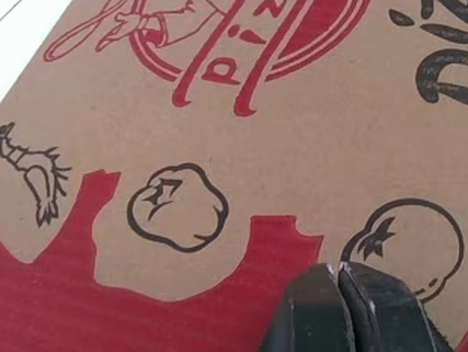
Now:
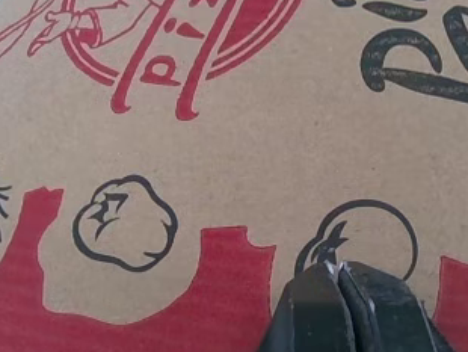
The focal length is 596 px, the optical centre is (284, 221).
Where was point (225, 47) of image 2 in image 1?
[285, 53]
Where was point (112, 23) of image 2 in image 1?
[178, 26]
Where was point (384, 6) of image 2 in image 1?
[441, 29]
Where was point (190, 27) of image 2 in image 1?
[253, 34]
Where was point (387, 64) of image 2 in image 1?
[441, 79]
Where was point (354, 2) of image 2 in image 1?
[412, 22]
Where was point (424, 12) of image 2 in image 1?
out of view
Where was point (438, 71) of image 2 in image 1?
out of view
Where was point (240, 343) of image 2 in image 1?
hidden
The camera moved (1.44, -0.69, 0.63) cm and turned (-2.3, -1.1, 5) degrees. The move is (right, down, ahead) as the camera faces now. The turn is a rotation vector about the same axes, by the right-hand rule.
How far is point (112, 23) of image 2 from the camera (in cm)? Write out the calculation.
Same point in image 1: (178, 26)
Lens distortion: small
With the camera's turn undone = (178, 26) rotated by (2.3, 1.1, -5) degrees = (171, 10)
Shift in x = 171 − 112 = 59 px
Pixels from centre = 171 − 284 = -113 px
Depth = (focal length × move right − pixels from centre × move ahead) / shift = (596 × 1.44 − (-113) × 0.63) / 59 = (858.24 − (-71.19)) / 59 = 929.43 / 59 = 15.8 cm
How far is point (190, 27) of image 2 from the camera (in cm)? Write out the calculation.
Same point in image 1: (253, 34)
Lens distortion: small
With the camera's turn undone = (253, 34) rotated by (2.3, 1.1, -5) degrees = (247, 11)
Shift in x = 247 − 190 = 57 px
Pixels from centre = 247 − 284 = -37 px
Depth = (focal length × move right − pixels from centre × move ahead) / shift = (596 × 1.44 − (-37) × 0.63) / 57 = (858.24 − (-23.31)) / 57 = 881.55 / 57 = 15.5 cm
